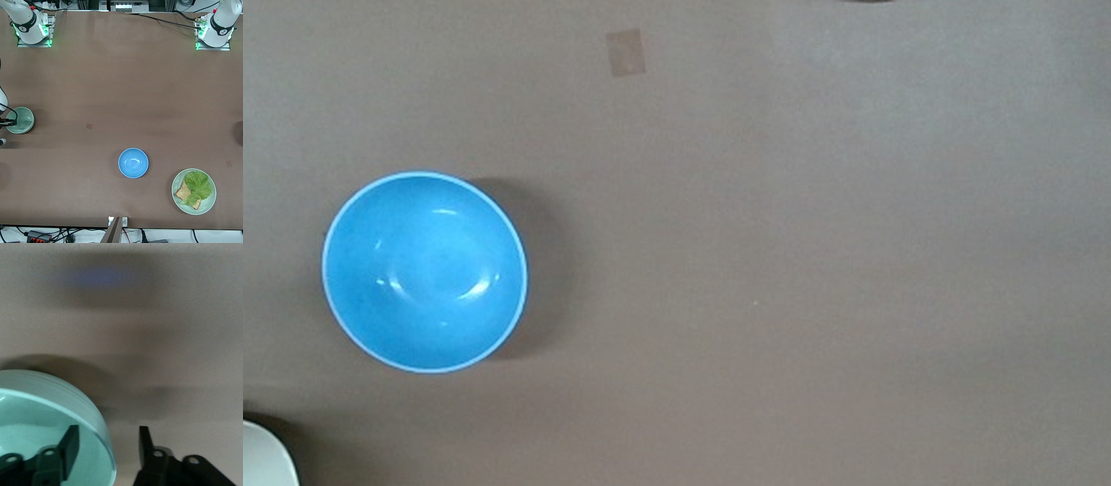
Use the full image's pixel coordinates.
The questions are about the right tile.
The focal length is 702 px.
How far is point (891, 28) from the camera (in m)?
0.479
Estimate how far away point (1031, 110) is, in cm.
49.1
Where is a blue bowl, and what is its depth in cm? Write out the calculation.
Pixel: (423, 271)
Edge pixels: (379, 180), (471, 366)
Apparent span = sqrt((471 - 379)**2 + (366 - 180)**2) = 208 px
True span ~ 13.5 cm
Distance = focal length * true span / apparent span = 702 * 13.5 / 208 = 45.6 cm
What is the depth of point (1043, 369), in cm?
53.2
